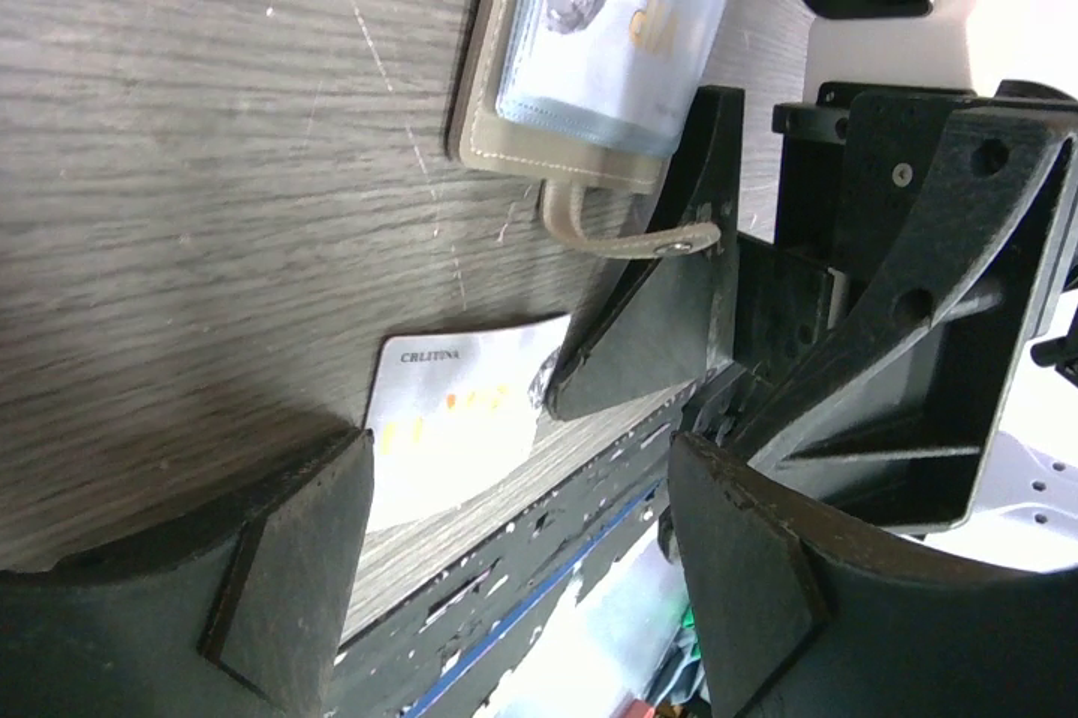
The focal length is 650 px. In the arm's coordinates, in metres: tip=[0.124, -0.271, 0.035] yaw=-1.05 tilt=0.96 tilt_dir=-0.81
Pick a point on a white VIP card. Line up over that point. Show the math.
White VIP card: at (458, 385)
Where the gripper would land: (422, 391)
Offset right in the image ≈ 0.013 m
Offset up in the image ≈ -0.007 m
Image right, in the arm's axes = (cos(yaw), sin(yaw)) = (cos(-1.05), sin(-1.05)) = (0.498, -0.867)
Image up, in the arm's axes = (-sin(yaw), cos(yaw)) = (0.867, 0.498)
Move = offset right * image right + offset up * image up = 0.013 * (0.498, -0.867) + (-0.007) * (0.867, 0.498) = (0.000, -0.015) m
Target = tip + move = (0.124, -0.271) + (0.000, -0.015) = (0.124, -0.286) m
Length of the move = sqrt(0.000^2 + (-0.015)^2) = 0.015 m
Already lined up (within 0.02 m)? 0.015 < 0.02, so yes
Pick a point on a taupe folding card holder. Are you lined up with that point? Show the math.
Taupe folding card holder: at (497, 145)
Where the gripper would land: (422, 391)
Offset right in the image ≈ 0.025 m
Offset up in the image ≈ 0.056 m
Image right, in the arm's axes = (cos(yaw), sin(yaw)) = (cos(-1.05), sin(-1.05)) = (0.498, -0.867)
Image up, in the arm's axes = (-sin(yaw), cos(yaw)) = (0.867, 0.498)
Move = offset right * image right + offset up * image up = 0.025 * (0.498, -0.867) + 0.056 * (0.867, 0.498) = (0.061, 0.006) m
Target = tip + move = (0.124, -0.271) + (0.061, 0.006) = (0.185, -0.265) m
Length of the move = sqrt(0.061^2 + 0.006^2) = 0.061 m
Lined up (within 0.02 m)? 0.061 >= 0.02, so no
